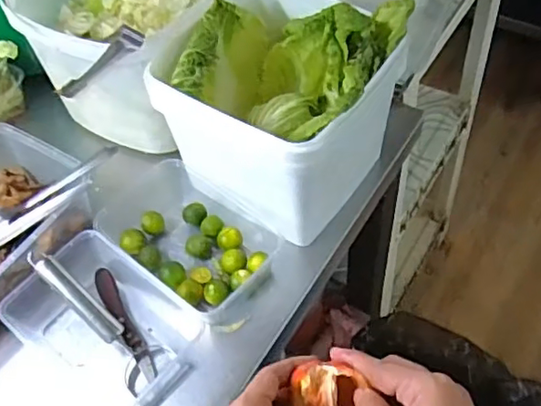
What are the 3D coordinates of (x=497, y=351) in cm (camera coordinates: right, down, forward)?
(50.7, 33.2, 133.5)

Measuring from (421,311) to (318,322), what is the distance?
1.520ft

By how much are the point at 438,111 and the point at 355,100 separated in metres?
0.759

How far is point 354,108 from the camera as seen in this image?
1.640ft

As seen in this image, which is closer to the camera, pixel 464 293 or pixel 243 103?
pixel 243 103

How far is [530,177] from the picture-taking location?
1638mm

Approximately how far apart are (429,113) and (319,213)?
0.696m

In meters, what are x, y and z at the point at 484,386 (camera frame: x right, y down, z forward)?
(0.278, 0.238, 0.776)

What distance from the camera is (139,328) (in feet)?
1.879

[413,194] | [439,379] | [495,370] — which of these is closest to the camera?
[439,379]

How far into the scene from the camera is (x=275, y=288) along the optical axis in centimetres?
60.0

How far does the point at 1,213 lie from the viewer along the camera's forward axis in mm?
610

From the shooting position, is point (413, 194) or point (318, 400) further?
point (413, 194)

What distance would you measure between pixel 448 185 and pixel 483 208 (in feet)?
1.018

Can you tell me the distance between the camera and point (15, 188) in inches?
25.60

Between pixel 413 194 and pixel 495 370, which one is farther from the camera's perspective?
pixel 413 194

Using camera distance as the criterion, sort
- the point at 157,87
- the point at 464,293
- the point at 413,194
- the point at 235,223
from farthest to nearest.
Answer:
the point at 464,293 > the point at 413,194 > the point at 235,223 > the point at 157,87

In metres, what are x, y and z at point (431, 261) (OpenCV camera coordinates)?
(0.407, 0.147, 1.507)

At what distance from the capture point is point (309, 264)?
0.613m

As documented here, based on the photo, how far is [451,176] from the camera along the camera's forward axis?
52.02 inches

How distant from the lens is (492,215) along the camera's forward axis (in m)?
1.574

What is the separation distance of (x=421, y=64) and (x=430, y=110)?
0.479 metres

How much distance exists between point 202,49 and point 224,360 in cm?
29.2
